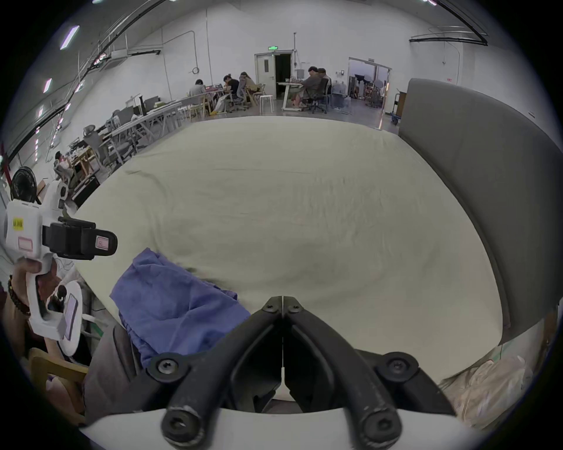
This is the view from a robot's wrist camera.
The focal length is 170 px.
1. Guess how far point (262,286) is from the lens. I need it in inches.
10.7 inches
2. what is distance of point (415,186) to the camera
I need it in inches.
19.2 inches
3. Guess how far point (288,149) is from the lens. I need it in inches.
25.9 inches
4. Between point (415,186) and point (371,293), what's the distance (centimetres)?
49.7 centimetres
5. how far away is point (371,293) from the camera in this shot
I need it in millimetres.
254 millimetres
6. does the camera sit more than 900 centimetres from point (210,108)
no
